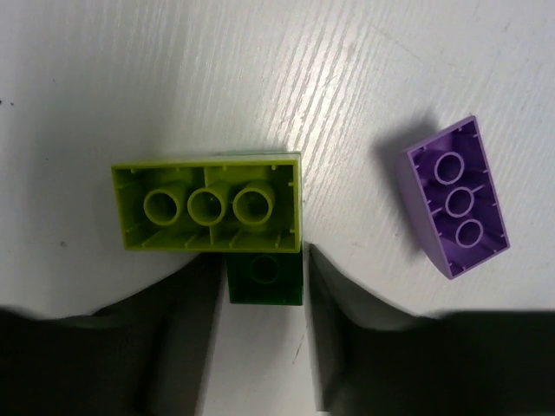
What's the distance from my viewpoint to the lime oblong brick at pixel <207, 208>?
Around 0.123 m.
Tell me the distance from the viewpoint to the small dark green brick at pixel <264, 276>.
Around 0.142 m.
Depth reading at the purple oblong brick at pixel <454, 199>?
Around 0.145 m.
Distance of the small dark green brick at pixel <264, 276> relative to the purple oblong brick at pixel <454, 199>?
Around 0.088 m.
Need to know the nearer one: the surface at <374, 315> or the surface at <66, 295>.
The surface at <374, 315>.
Checking: how far is the lime oblong brick at pixel <207, 208> from the surface at <185, 404>?
Around 0.063 m.
